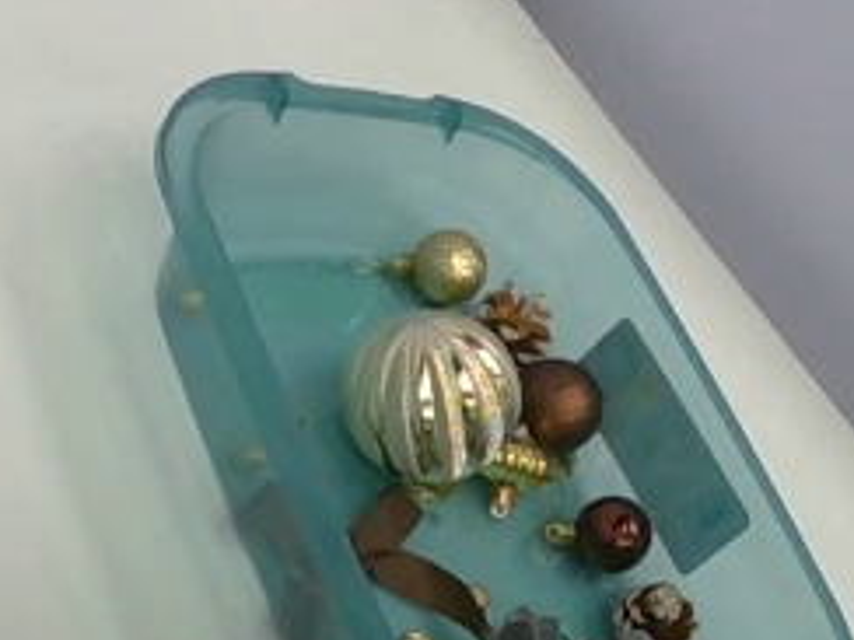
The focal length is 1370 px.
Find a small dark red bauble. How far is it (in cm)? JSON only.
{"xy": [558, 389], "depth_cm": 65.3}
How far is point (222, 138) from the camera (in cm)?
57.2
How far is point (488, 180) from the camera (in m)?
0.684
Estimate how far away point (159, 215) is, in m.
0.623
